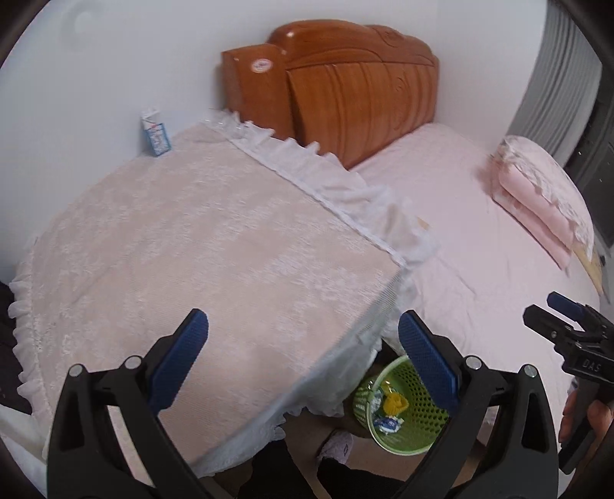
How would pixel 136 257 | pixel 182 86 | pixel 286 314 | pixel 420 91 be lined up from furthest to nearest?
pixel 420 91 → pixel 182 86 → pixel 136 257 → pixel 286 314

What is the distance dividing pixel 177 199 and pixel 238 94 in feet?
0.987

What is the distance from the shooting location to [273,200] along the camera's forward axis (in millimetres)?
353

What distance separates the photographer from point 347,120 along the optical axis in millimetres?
682

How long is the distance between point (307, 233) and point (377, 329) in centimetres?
19.9

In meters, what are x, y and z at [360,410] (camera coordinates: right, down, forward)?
(0.153, 0.424, 0.511)

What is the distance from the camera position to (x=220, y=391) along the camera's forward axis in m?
0.201

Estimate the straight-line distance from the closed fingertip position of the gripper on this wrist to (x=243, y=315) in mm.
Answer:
142

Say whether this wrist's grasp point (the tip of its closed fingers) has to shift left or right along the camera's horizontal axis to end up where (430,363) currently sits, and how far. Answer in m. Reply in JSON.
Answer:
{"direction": "right", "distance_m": 0.051}

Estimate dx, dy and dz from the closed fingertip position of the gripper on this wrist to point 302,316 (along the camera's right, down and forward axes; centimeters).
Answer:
(0.0, 3.8, 12.1)

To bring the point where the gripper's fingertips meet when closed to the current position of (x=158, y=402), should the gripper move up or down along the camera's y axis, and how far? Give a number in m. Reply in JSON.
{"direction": "down", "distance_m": 0.019}

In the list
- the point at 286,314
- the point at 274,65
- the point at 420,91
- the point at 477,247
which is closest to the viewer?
the point at 286,314

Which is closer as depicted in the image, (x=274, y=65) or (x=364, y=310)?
(x=364, y=310)

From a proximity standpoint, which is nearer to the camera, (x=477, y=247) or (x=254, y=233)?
(x=254, y=233)

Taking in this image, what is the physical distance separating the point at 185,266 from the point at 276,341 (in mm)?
154

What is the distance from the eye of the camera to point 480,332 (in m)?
0.532

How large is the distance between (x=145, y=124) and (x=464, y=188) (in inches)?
47.86

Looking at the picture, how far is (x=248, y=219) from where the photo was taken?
0.330m

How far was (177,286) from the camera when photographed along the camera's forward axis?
0.269 meters

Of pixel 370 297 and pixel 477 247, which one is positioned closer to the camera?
pixel 370 297

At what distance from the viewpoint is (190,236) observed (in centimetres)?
31.3

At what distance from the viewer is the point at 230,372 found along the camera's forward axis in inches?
8.44

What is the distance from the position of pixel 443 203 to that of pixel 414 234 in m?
0.696

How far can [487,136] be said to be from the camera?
3.632 feet

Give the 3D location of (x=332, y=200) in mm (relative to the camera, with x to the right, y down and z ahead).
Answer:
(44, -73, 344)

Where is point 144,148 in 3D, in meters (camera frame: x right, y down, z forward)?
(-0.388, -0.249, 0.447)

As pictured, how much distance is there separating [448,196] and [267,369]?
97.7 centimetres
